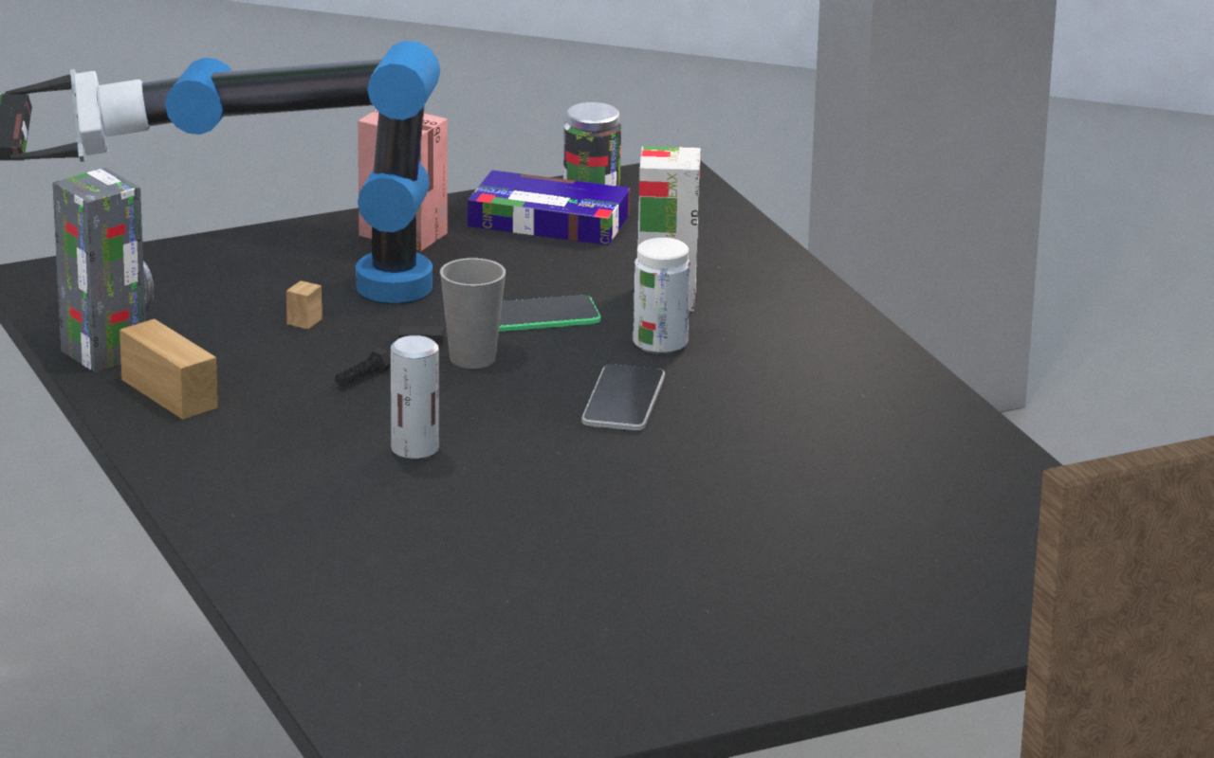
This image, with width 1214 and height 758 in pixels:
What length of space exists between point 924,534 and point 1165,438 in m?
2.119

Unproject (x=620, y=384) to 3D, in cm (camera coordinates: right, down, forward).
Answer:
(1.6, 0.6, 436.8)

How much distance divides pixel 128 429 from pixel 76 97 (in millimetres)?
537

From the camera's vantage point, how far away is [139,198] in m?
4.338

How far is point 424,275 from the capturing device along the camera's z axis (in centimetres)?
457.5

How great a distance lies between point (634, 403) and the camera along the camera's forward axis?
4.325 metres

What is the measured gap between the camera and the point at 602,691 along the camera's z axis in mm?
3761

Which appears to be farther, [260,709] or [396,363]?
[260,709]

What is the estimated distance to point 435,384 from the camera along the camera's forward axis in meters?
4.174

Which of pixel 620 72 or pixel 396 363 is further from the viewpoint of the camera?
pixel 620 72

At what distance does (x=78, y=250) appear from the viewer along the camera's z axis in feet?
14.229

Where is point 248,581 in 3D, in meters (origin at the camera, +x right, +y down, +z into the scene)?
(-0.379, 0.214, 3.949)

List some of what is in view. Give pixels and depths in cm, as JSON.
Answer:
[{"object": "box", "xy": [98, 264], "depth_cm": 433.3}, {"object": "block", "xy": [303, 304], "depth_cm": 449.1}]

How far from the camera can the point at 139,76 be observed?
24.449ft

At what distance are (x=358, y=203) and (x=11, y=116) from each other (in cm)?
45.1

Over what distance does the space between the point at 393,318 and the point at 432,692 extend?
2.878ft

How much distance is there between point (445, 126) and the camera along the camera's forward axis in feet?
15.405

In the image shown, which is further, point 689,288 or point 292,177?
point 292,177
